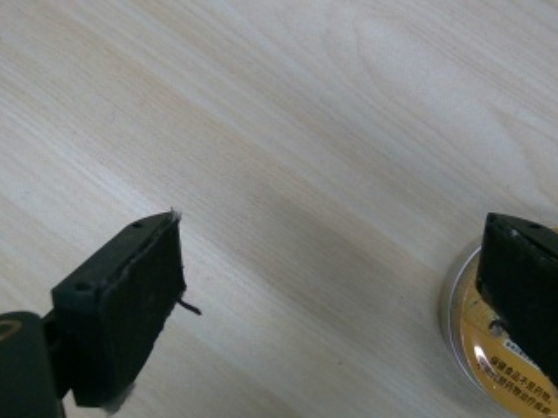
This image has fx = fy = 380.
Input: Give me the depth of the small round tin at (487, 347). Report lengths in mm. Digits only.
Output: 129
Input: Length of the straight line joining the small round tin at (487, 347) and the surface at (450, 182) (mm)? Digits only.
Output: 65
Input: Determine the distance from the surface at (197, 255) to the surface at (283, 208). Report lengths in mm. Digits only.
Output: 41
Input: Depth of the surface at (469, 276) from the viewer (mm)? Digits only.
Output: 133
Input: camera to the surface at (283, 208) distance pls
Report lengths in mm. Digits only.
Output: 159
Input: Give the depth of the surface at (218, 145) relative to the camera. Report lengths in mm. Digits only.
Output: 162
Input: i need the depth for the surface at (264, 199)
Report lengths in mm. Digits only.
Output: 160
